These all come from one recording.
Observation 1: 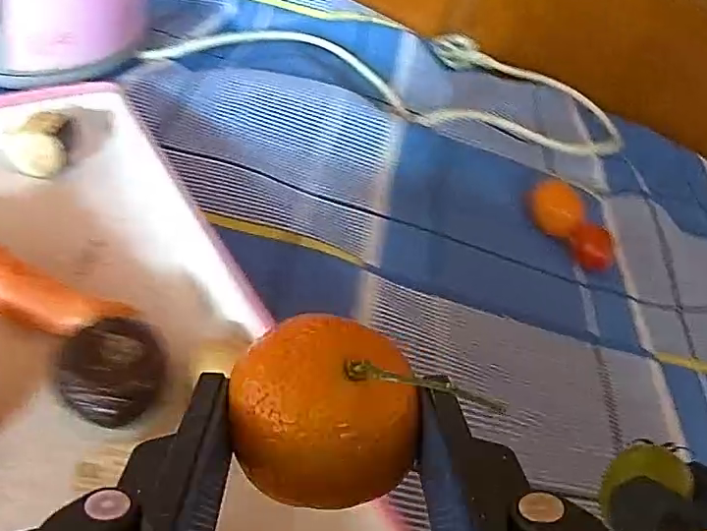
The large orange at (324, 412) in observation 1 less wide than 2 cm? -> no
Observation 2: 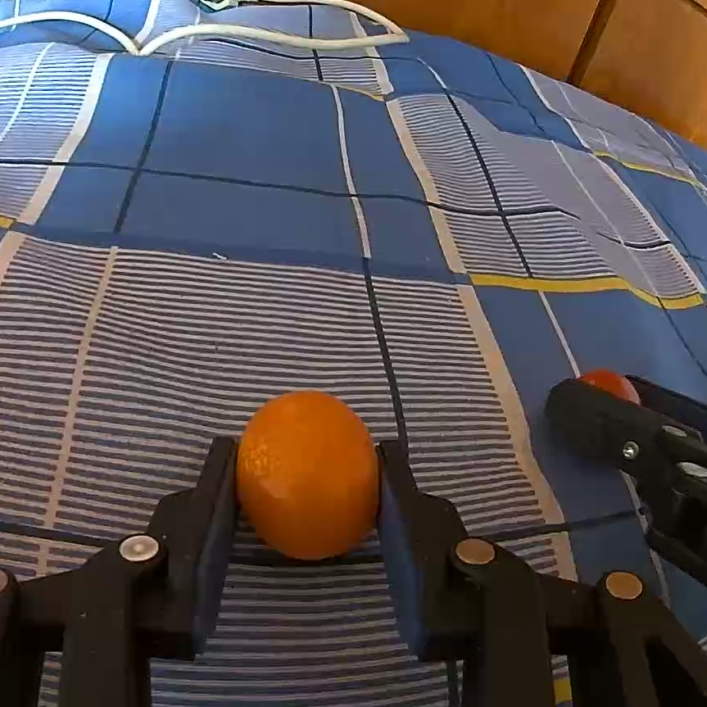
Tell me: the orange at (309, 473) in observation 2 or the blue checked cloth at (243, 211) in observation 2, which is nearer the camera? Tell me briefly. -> Pretty sure it's the orange.
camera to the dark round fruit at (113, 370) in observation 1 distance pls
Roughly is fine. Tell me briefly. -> Roughly 19 cm.
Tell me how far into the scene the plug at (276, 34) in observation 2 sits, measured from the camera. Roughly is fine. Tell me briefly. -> Close to 25 cm.
